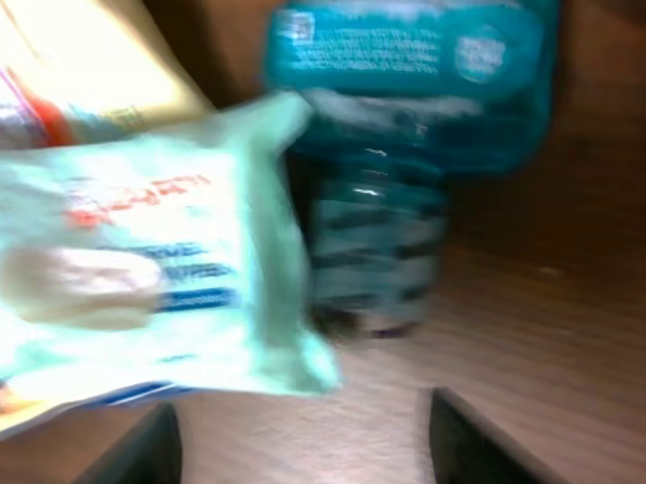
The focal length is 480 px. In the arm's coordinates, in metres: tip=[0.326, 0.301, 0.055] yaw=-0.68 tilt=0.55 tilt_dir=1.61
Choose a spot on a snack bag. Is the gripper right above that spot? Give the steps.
Snack bag: at (100, 259)
Spot straight below the gripper: (364, 367)
Gap right in the image ~ -0.056 m
Gap up in the image ~ 0.034 m
Image right, in the arm's axes = (cos(yaw), sin(yaw)) = (cos(-0.68), sin(-0.68)) = (0.778, -0.629)
Image up, in the arm's axes = (-sin(yaw), cos(yaw)) = (0.629, 0.778)
Move = gap right * image right + gap up * image up = -0.056 * (0.778, -0.629) + 0.034 * (0.629, 0.778) = (-0.022, 0.062) m
New position = tip + move = (0.326, 0.301) + (-0.022, 0.062) = (0.304, 0.363) m
Distance to move = sqrt((-0.022)**2 + 0.062**2) = 0.066 m
Lined up (within 0.02 m)? 0.066 >= 0.02, so no
